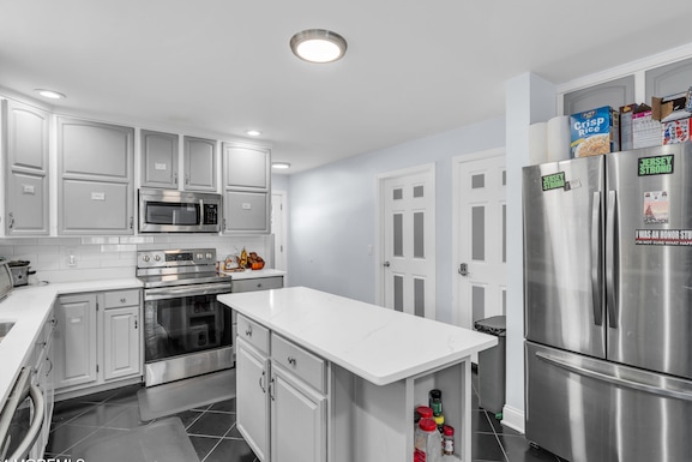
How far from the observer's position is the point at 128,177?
3.41m

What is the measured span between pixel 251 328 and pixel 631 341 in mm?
1995

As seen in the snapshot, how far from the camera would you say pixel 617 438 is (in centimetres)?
186

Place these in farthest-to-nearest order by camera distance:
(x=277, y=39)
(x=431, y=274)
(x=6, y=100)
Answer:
(x=431, y=274) → (x=6, y=100) → (x=277, y=39)

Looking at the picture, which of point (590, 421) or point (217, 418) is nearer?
point (590, 421)

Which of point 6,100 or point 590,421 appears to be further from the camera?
point 6,100

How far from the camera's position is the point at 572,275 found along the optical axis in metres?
2.03

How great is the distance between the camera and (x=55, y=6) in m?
1.71

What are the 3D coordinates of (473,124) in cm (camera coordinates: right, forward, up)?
(123, 351, 103)

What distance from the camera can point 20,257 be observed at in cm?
316

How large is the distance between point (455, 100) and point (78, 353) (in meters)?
3.63

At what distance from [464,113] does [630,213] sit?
173 centimetres

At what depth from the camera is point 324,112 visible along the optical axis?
10.4 ft

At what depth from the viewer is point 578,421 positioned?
2.01 metres

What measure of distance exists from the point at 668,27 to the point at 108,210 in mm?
4155

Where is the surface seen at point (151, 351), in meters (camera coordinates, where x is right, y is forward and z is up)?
(-1.73, 3.26, -1.07)

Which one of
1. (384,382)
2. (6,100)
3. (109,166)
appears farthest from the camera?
(109,166)

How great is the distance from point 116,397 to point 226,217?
6.15ft

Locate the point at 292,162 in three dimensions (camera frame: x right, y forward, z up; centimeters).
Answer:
(-79, 535, 100)

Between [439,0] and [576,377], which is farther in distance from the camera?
[576,377]

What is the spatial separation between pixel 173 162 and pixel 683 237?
386 cm

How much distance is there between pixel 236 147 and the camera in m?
4.02

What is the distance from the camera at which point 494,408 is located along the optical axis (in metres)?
2.68
